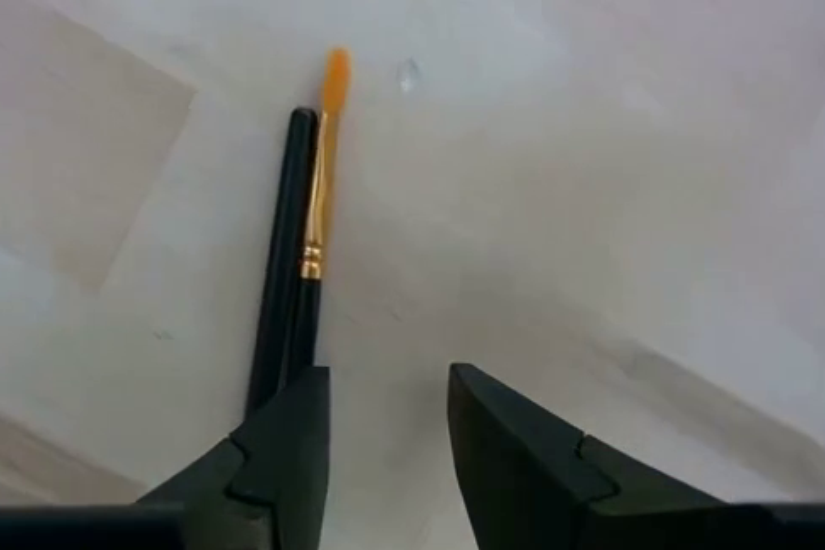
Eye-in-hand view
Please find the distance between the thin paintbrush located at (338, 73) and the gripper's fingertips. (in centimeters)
That's about 6.4 cm.
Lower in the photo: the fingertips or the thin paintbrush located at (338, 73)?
In the photo, the fingertips appear lower than the thin paintbrush located at (338, 73).
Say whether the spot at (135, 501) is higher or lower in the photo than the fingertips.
In the photo, the spot at (135, 501) appears lower than the fingertips.
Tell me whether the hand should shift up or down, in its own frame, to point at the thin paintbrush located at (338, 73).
It's up.
